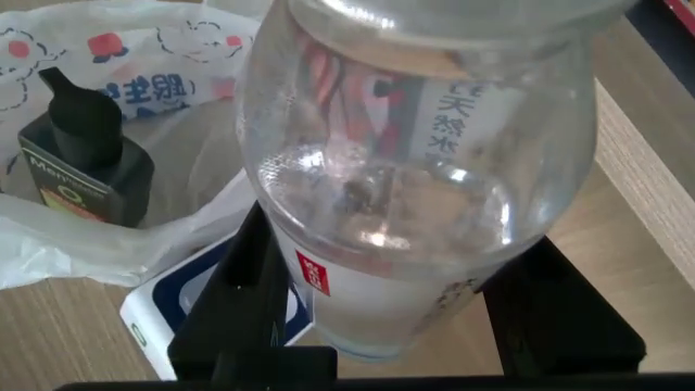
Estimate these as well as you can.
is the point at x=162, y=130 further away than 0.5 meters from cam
no
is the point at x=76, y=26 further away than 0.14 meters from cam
yes
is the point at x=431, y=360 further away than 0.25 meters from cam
yes
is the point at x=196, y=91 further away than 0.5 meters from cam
no
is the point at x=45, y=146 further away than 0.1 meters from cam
yes
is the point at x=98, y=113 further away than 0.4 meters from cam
no
